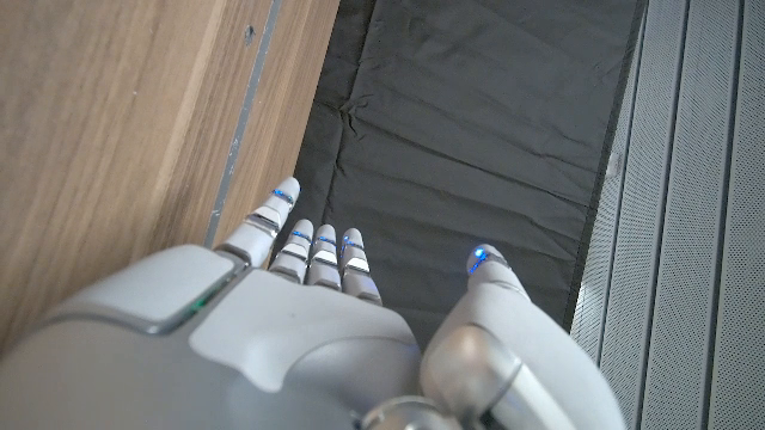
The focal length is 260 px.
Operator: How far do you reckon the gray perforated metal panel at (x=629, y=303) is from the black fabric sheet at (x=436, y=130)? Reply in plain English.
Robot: Around 135.4 centimeters.
